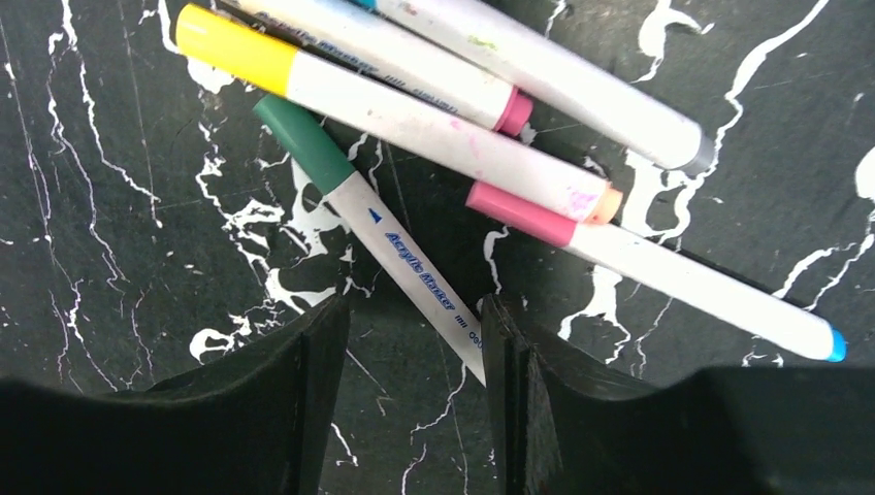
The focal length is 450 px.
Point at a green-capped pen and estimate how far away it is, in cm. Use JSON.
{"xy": [407, 269], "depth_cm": 14.0}
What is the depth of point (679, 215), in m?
0.129
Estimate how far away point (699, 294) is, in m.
0.131
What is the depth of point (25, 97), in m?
0.137
